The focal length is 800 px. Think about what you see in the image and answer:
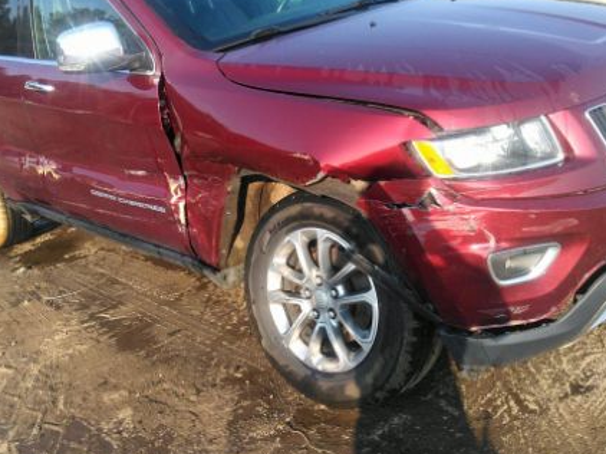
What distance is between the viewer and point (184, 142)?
334cm

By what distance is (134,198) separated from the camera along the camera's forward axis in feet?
12.5

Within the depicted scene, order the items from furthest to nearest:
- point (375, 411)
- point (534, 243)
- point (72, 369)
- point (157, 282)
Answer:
point (157, 282)
point (72, 369)
point (375, 411)
point (534, 243)

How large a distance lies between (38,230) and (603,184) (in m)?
4.49

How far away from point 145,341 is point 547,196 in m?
2.22

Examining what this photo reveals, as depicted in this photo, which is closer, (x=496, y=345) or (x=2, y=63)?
(x=496, y=345)

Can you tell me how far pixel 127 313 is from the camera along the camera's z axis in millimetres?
4317

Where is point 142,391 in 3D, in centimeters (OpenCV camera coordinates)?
(-71, 73, 353)

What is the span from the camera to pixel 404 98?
2.62m

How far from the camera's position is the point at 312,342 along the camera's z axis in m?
3.20

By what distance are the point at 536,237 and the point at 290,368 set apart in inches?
45.8

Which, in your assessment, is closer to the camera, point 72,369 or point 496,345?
point 496,345

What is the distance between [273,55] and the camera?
3.10 meters

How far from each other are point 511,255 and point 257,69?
1.19 meters

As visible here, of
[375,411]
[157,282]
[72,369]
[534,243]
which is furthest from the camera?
[157,282]

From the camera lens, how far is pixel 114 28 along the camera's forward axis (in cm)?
336

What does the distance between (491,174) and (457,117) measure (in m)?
0.21

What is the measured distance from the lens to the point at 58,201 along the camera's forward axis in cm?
449

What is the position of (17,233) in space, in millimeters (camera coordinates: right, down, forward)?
(-2013, 46, 5544)

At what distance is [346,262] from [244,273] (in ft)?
1.82

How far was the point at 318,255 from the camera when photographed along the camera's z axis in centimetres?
307

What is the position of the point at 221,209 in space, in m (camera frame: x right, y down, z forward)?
(-0.34, -0.08, 3.32)

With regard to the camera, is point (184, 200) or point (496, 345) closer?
point (496, 345)
